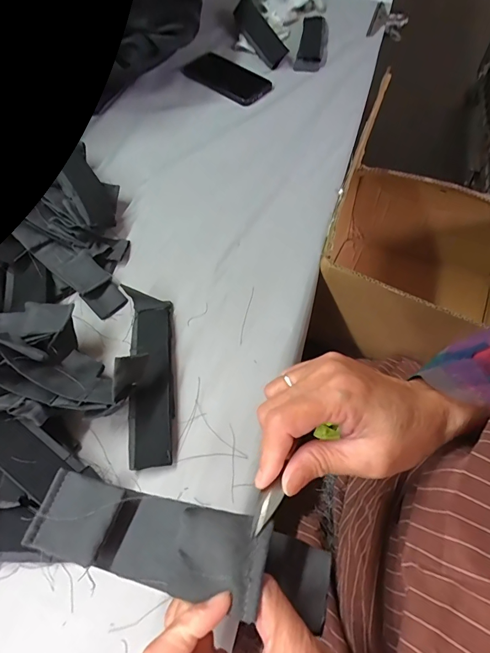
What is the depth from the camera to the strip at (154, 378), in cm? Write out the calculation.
Opposite edges: (144, 293), (152, 468)
Real span parallel to the image plane ≈ 19.6 cm
Span in the image = √((152 − 144)² + (468 − 293)²) = 175 px
Focal length ≈ 380 px
Distance = focal length × real span ÷ span in the image = 380 × 19.6 ÷ 175 = 42.6 cm
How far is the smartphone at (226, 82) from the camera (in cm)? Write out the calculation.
Opposite edges: (190, 61), (262, 97)
Real span parallel to the image plane ≈ 14.6 cm
Span in the image = √((262 − 190)² + (97 − 61)²) = 80 px
Distance = focal length × real span ÷ span in the image = 380 × 14.6 ÷ 80 = 69.3 cm
